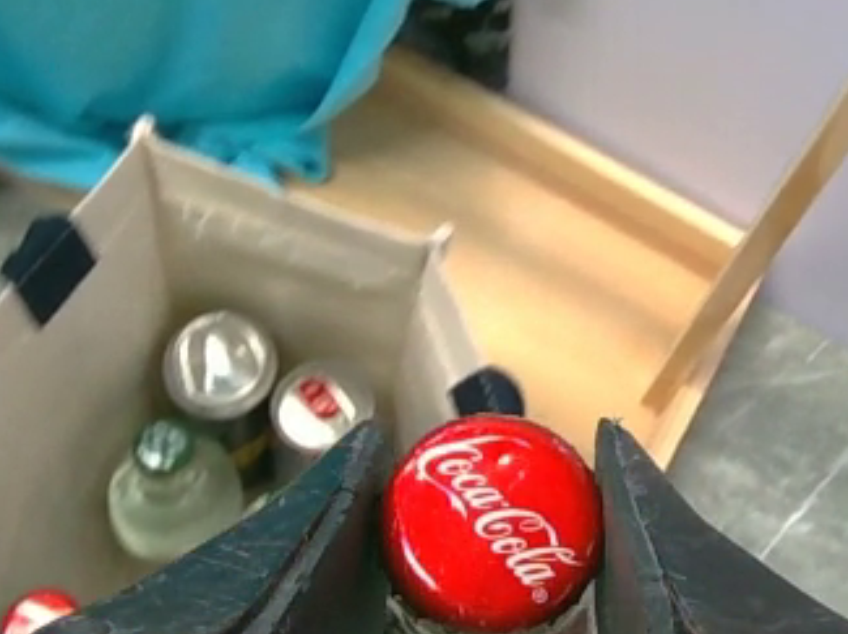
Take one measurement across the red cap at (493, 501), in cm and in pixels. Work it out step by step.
Real size: about 2.5 cm
Opposite edges: (493, 416), (493, 632)
Size in the image = 632 - 416 = 216 px
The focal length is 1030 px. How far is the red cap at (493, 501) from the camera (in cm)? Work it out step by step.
Distance = focal length * real size / size in the image = 1030 * 2.5 / 216 = 11.9 cm
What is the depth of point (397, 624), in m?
0.136
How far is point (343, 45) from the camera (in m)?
0.673
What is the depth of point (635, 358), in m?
0.732
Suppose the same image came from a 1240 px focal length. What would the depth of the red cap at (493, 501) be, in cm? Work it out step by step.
Distance = focal length * real size / size in the image = 1240 * 2.5 / 216 = 14.4 cm
